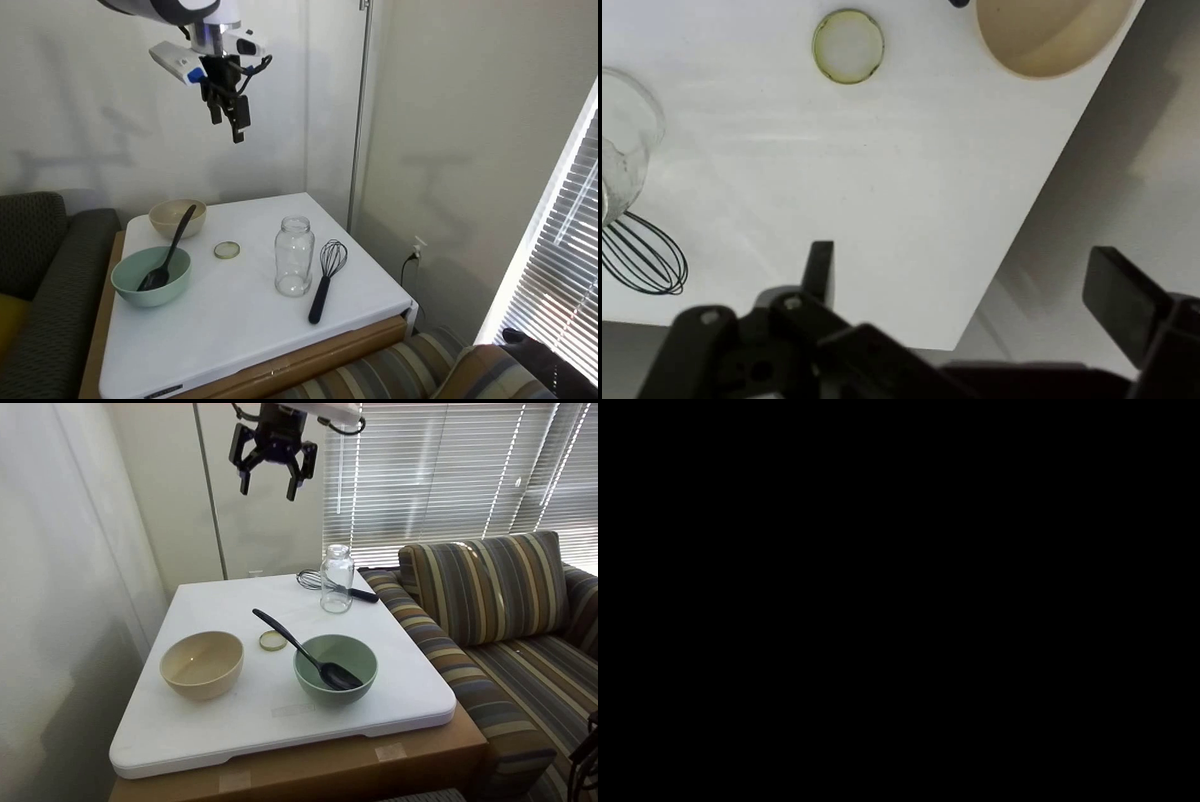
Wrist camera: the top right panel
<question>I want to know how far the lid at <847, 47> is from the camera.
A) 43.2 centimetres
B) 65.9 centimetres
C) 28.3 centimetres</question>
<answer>A</answer>
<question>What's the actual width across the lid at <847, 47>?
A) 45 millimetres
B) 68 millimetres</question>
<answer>B</answer>
